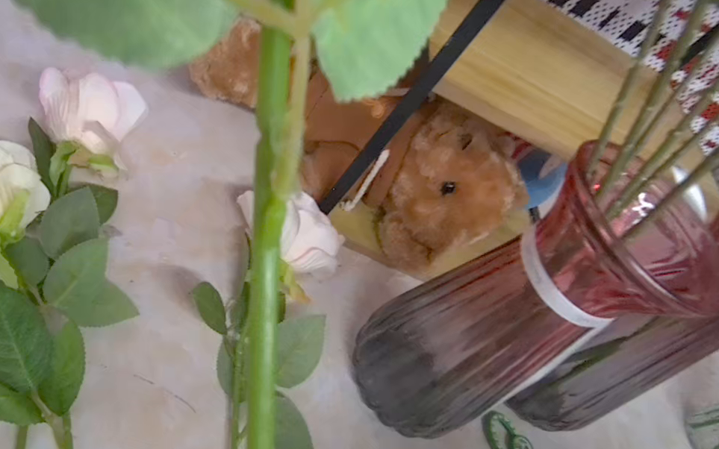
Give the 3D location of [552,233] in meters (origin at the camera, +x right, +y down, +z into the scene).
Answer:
(0.099, 0.007, 0.297)

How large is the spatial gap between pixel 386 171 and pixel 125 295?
0.796ft

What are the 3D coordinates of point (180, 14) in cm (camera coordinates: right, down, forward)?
(-2.4, -2.5, 6.5)

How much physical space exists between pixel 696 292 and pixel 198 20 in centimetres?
29.8

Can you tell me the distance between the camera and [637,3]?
2.119 ft

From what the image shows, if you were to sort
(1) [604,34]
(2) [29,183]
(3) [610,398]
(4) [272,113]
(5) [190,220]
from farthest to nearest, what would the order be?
(1) [604,34]
(3) [610,398]
(5) [190,220]
(2) [29,183]
(4) [272,113]

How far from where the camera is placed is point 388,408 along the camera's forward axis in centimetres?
38.0

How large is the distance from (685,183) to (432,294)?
0.146m

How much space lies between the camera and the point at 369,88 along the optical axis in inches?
3.49

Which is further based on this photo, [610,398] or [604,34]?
[604,34]

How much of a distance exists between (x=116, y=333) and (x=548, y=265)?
0.268m

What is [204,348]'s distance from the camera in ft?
1.128

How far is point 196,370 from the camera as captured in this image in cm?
33.1

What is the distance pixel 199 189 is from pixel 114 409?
19.4 cm

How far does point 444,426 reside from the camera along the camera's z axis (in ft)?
1.240

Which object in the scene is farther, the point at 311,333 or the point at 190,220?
the point at 190,220

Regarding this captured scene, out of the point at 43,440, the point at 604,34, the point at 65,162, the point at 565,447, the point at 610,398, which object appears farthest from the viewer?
the point at 604,34

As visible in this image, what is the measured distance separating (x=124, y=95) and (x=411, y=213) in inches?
9.98

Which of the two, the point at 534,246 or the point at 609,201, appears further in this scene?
the point at 534,246

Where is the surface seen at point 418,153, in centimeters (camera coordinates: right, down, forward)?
(4.3, -5.3, 44.0)

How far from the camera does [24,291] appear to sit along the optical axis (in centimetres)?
26.9

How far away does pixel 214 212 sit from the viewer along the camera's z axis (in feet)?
1.365

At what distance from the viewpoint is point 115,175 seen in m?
0.372
